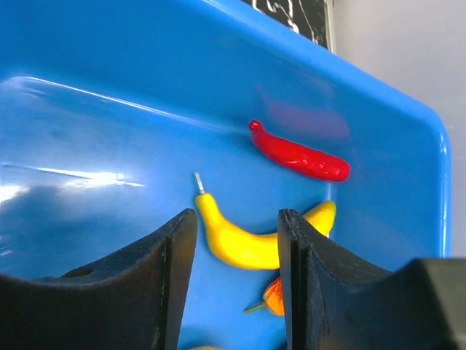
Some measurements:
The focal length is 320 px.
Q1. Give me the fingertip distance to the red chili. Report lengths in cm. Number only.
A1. 19.8

